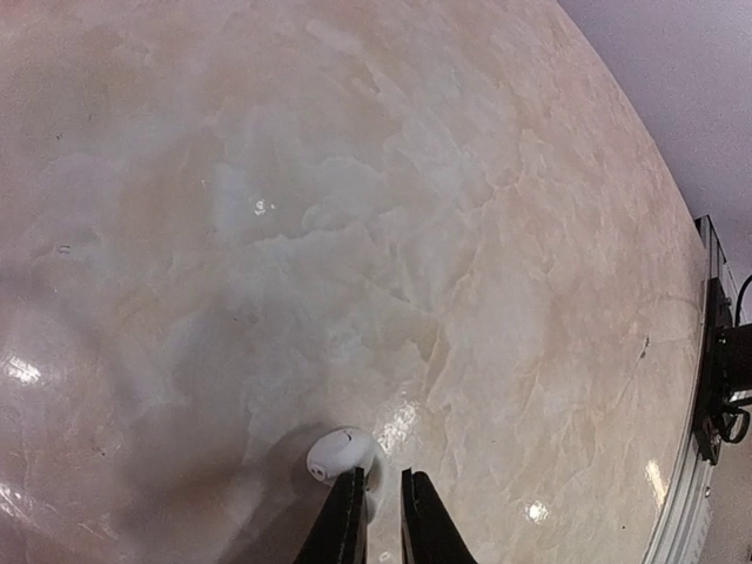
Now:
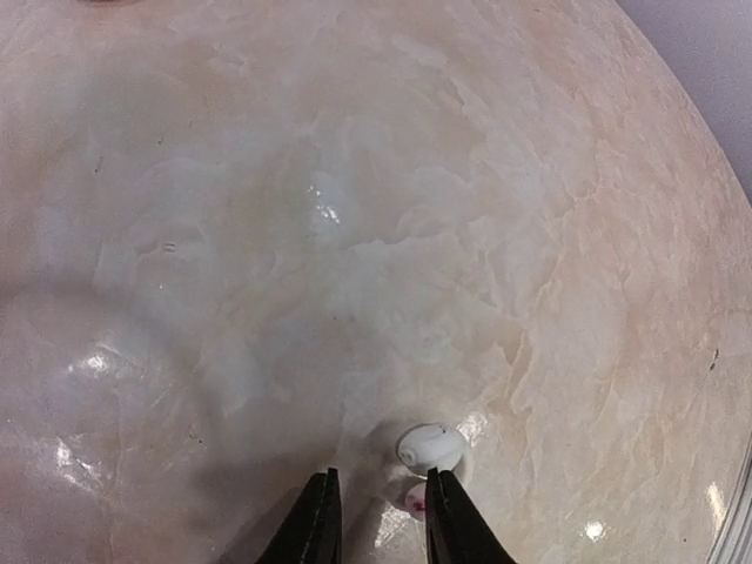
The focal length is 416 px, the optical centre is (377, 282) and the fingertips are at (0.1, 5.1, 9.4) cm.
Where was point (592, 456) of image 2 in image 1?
[519, 451]
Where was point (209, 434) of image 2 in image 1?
[112, 446]
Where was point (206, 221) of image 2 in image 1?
[102, 219]
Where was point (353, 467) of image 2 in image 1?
[262, 477]
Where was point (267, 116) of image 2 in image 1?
[169, 107]
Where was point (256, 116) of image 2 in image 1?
[158, 107]
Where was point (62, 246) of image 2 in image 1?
out of view
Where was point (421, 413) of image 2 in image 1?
[331, 416]
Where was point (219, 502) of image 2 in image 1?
[129, 517]
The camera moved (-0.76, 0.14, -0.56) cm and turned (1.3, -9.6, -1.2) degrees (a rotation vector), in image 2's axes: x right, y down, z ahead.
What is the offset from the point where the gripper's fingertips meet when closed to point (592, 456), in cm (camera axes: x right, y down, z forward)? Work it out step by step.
In image 1: (519, 451)
Lens distortion: too large to triangulate
Estimated depth ≈ 13.8 cm
Right of the camera ≈ 8.5 cm
Down from the camera ≈ 6.8 cm
Offset = (right, down, depth) - fingertips = (8.5, 6.8, 13.8) - (0.1, 5.1, 9.4) = (8.4, 1.7, 4.4) cm
Between the fingers? no
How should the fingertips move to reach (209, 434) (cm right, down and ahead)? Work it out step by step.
In image 1: (112, 446)
Lens distortion: too large to triangulate
Estimated depth ≈ 9.4 cm
Right of the camera ≈ -4.2 cm
Down from the camera ≈ 3.8 cm
Offset = (right, down, depth) - fingertips = (-4.2, 3.8, 9.4) - (0.1, 5.1, 9.4) = (-4.3, -1.3, 0.0) cm
Between the fingers? maybe
